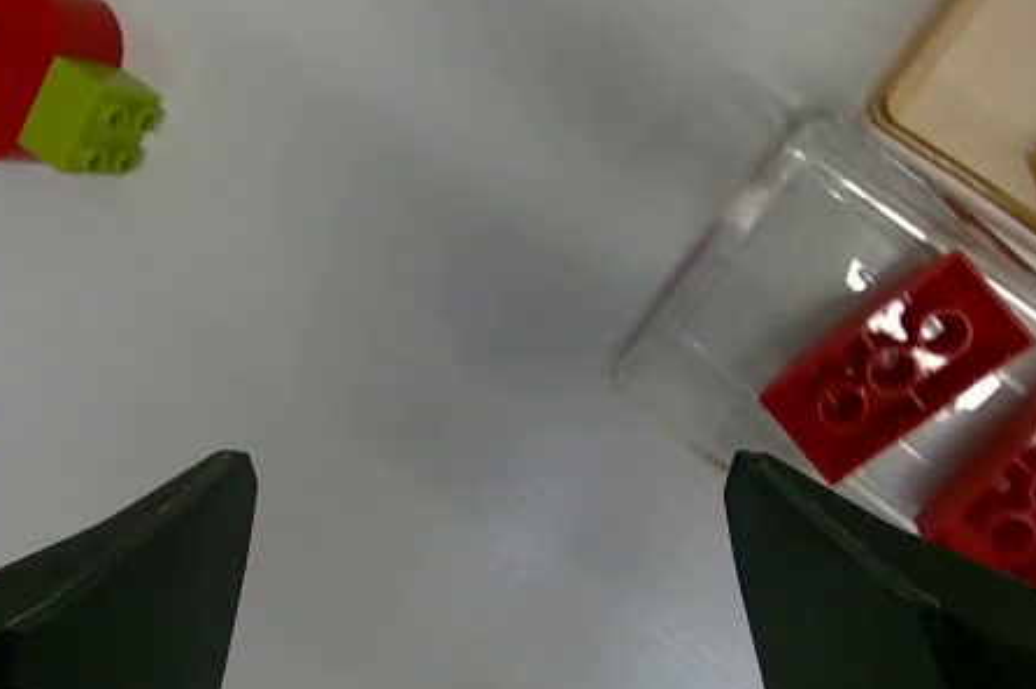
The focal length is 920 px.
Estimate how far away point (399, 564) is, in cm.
31.1
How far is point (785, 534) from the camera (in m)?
0.120
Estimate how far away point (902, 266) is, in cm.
25.7
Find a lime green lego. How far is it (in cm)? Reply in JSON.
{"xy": [94, 112], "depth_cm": 28.5}
